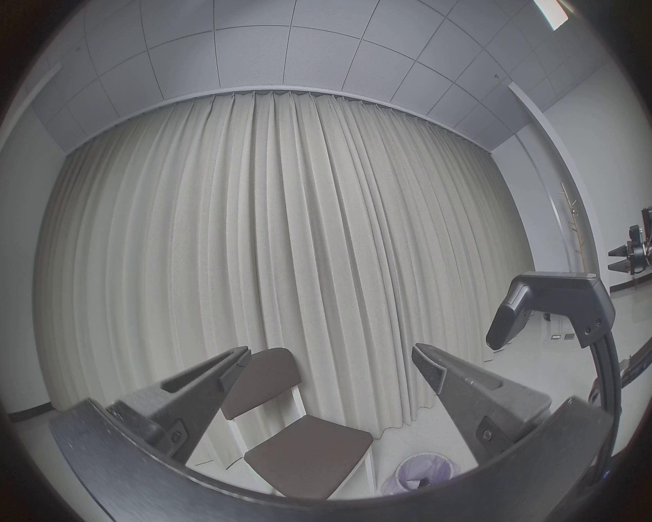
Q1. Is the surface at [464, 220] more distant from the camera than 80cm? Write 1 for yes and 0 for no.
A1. 1

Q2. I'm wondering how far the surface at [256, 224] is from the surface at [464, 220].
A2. 174.7cm

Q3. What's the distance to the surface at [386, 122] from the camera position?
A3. 141.8cm

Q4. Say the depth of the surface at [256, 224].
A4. 93.3cm

